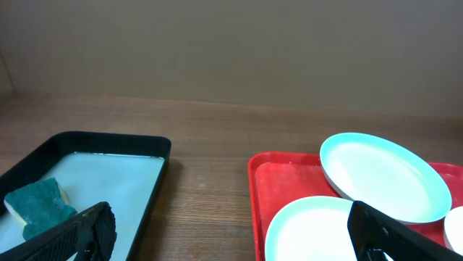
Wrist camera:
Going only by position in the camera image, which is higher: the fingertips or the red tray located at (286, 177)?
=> the red tray located at (286, 177)
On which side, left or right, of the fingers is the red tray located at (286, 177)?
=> right
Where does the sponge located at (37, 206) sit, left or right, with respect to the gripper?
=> left
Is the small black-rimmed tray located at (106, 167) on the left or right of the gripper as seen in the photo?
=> left
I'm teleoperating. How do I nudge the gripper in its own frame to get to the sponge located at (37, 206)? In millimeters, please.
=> 212mm left, 113mm down and 121mm forward
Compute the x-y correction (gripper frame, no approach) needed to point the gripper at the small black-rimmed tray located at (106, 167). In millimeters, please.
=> 195mm left and 138mm down
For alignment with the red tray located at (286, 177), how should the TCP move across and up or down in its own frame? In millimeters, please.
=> 88mm right and 160mm down
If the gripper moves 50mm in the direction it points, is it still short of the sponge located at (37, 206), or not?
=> yes
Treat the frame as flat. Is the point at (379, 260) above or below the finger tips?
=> below
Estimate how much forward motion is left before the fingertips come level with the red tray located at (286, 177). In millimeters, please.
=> about 236mm
